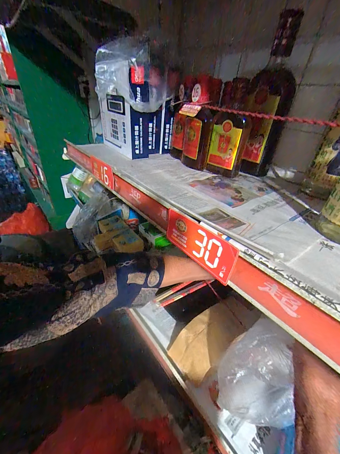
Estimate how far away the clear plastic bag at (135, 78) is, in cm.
42.9
